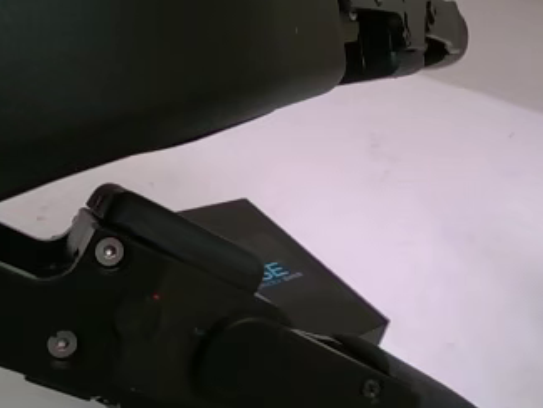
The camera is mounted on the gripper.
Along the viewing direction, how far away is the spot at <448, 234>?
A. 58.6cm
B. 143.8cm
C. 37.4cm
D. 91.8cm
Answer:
C.
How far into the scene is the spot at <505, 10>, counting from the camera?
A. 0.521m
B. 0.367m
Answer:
A.
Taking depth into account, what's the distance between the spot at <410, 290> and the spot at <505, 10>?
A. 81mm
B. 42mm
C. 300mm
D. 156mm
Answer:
C.
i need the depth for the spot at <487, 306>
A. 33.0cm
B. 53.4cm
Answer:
A.
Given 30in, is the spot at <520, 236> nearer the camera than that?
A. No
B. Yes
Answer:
B.
